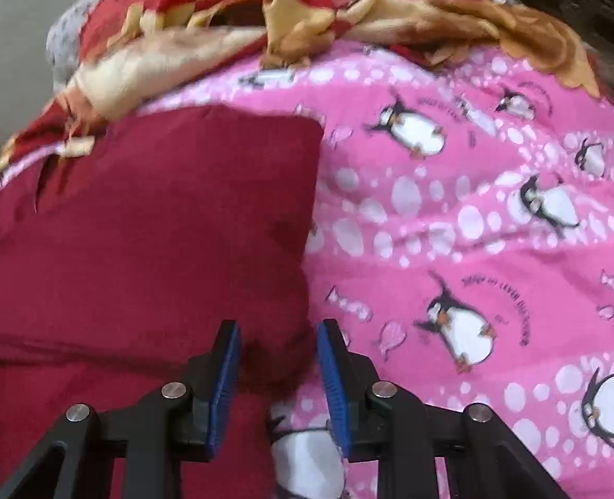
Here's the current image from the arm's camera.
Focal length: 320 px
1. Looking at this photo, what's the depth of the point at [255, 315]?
5.2 inches.
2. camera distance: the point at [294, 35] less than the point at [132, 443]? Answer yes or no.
No.
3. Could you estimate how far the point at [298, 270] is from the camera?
5.6 inches.
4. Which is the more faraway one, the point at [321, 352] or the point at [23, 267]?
The point at [23, 267].
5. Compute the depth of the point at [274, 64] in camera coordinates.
9.6 inches.
